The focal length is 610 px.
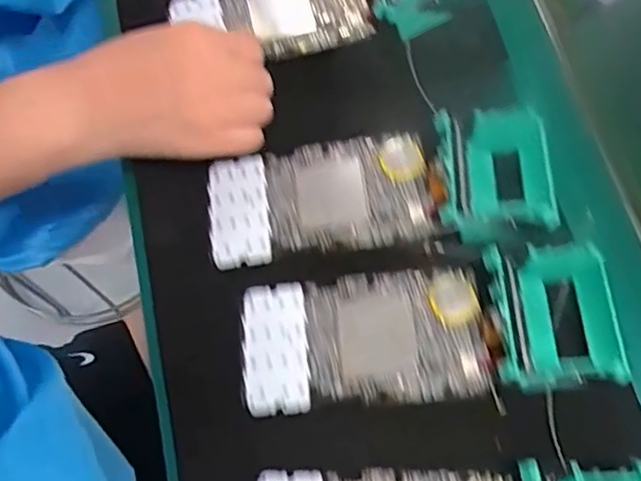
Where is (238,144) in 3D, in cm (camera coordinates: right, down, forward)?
(-4.8, -5.6, 35.5)

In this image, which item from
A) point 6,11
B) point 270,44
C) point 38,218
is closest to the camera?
point 270,44

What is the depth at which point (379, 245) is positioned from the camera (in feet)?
1.130

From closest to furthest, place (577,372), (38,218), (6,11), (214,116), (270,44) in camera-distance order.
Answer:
(577,372), (214,116), (270,44), (6,11), (38,218)

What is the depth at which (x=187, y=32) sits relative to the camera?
0.331 meters

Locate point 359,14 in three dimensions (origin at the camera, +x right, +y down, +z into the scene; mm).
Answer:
(26, -151, 410)

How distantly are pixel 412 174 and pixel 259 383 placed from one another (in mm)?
147

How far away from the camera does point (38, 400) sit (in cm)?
31.7

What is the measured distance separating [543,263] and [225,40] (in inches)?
8.30

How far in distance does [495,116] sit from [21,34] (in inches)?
15.15

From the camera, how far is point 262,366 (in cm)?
33.4

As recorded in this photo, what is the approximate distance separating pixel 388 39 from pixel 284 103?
84 mm

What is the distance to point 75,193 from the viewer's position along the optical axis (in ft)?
1.840

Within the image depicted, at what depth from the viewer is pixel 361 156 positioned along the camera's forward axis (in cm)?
36.9

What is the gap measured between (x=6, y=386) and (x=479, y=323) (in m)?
0.250

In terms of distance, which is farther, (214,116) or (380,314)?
(380,314)

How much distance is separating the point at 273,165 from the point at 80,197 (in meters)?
0.270

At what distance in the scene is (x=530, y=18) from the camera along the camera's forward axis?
1.695 feet

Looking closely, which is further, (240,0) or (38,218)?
(38,218)

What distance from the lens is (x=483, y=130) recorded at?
36.8 centimetres

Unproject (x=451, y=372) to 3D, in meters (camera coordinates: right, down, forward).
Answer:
(0.068, 0.068, 0.318)

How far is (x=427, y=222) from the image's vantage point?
1.129 ft

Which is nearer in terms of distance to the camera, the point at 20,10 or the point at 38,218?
the point at 20,10
